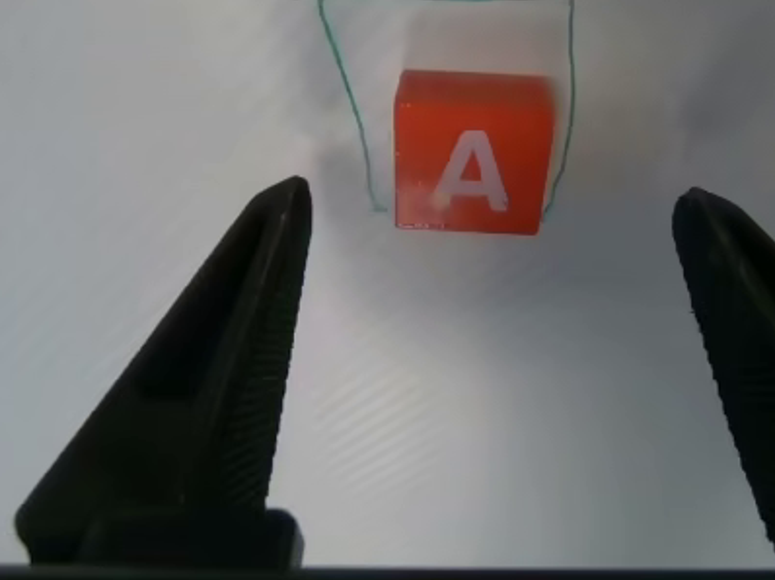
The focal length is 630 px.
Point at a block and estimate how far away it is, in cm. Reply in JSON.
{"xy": [474, 117], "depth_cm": 11.7}
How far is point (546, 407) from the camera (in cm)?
17.9
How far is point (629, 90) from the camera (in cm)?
12.8
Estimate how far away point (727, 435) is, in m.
0.182
